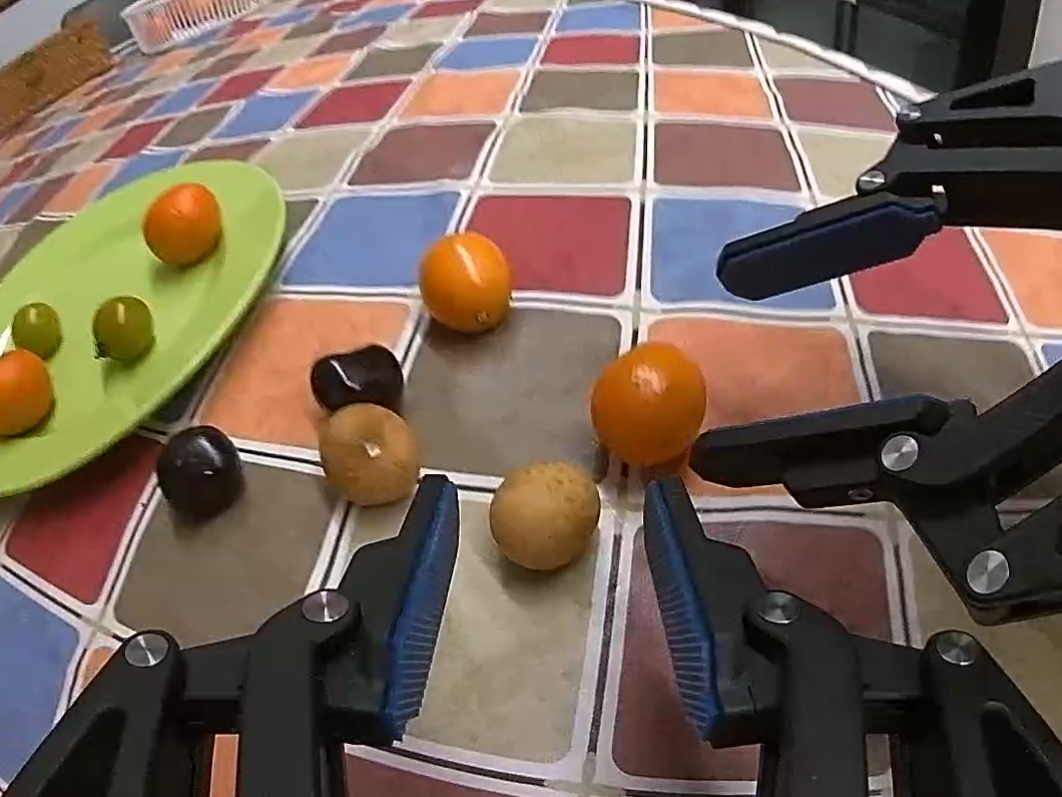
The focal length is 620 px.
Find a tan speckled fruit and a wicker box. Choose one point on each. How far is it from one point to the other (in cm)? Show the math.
Tan speckled fruit: at (543, 506), depth ≈ 14.0 cm
Wicker box: at (75, 54), depth ≈ 65.2 cm
Gap in the image plane ≈ 85.3 cm
Depth gap = 65.2 - 14.0 = 51.2 cm
Distance = √(gap in the image plane² + depth gap²) = √(85.3² + 51.2²) = 99.5 cm
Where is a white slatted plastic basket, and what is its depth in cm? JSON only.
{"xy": [197, 4], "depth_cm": 66.9}
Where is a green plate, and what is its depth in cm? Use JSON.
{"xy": [97, 258], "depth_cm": 27.7}
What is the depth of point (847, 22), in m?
1.126
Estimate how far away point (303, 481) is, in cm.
17.4
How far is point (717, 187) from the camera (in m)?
0.260
